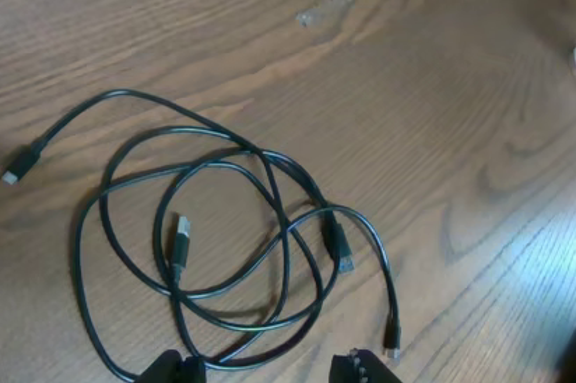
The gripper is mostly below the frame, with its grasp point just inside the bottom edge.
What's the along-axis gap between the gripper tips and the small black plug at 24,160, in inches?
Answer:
~8.0 in.
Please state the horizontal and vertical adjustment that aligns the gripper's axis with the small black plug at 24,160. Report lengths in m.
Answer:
Left 0.155 m, then down 0.022 m.
